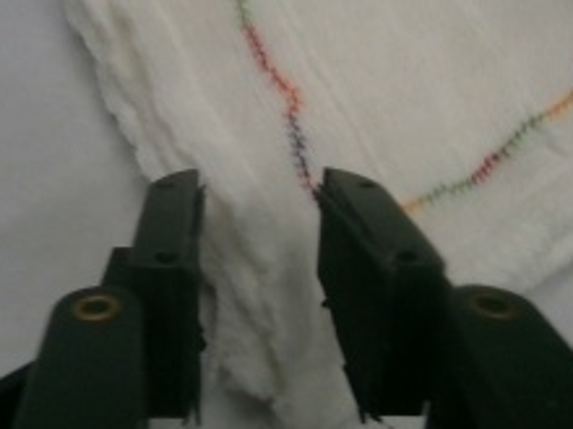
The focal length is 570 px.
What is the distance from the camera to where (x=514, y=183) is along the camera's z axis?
0.138m

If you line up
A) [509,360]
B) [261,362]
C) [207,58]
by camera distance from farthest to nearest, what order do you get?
[207,58], [261,362], [509,360]

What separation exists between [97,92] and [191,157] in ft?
0.140

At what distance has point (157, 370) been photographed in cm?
7.3

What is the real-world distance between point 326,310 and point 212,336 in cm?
2.1

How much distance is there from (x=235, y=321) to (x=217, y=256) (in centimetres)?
1.2

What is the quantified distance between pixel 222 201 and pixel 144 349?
0.139 feet

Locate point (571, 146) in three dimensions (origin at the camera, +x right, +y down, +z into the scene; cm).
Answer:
(6.9, -1.7, 14.9)

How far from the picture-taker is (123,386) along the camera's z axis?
0.186 ft

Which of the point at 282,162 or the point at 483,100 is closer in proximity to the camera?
the point at 282,162

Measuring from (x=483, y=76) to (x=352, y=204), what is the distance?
0.079 meters

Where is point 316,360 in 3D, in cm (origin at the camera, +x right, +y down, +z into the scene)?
(0.5, 2.5, 10.0)

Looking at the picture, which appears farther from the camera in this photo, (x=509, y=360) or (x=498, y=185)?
(x=498, y=185)

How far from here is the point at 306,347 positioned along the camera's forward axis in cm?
10.0

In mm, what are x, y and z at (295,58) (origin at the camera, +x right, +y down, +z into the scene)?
(2, -36, 132)

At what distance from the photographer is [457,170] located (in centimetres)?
13.4

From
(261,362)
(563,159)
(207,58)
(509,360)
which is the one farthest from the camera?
(563,159)

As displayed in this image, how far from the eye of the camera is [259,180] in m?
0.110

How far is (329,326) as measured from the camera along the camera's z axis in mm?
103

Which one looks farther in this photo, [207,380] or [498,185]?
[498,185]

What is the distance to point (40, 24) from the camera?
0.136 metres

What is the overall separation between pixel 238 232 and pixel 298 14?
0.065 metres

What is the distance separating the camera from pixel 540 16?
17.1cm
